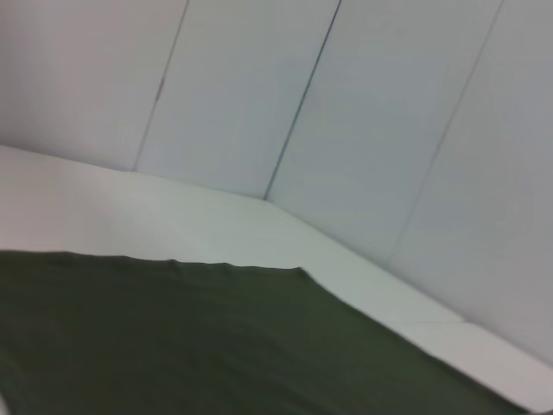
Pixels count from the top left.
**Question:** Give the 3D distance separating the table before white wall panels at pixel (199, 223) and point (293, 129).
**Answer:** Looks like 48.6 cm.

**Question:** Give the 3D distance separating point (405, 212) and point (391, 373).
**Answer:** Looks like 53.8 cm.

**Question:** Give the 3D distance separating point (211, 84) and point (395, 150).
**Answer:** Looks like 40.3 cm.

